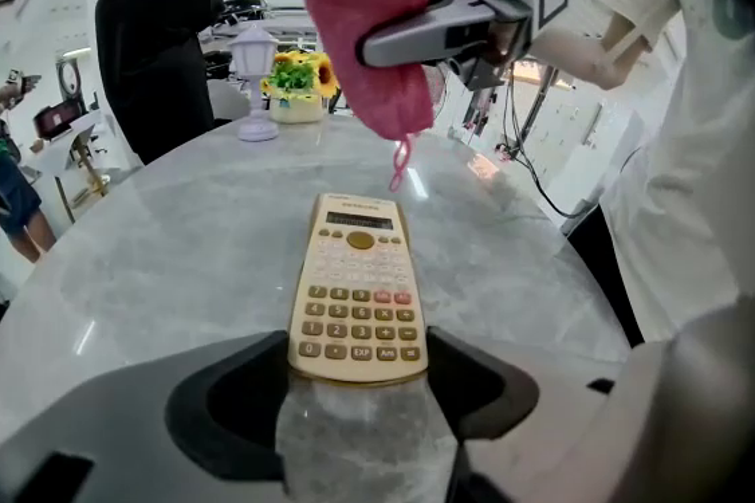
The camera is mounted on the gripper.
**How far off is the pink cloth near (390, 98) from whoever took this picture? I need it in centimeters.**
14.7

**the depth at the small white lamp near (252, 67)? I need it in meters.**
0.241

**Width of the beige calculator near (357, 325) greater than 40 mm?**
Yes

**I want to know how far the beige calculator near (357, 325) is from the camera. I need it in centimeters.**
9.9

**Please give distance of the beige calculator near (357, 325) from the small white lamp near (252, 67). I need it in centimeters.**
37.0

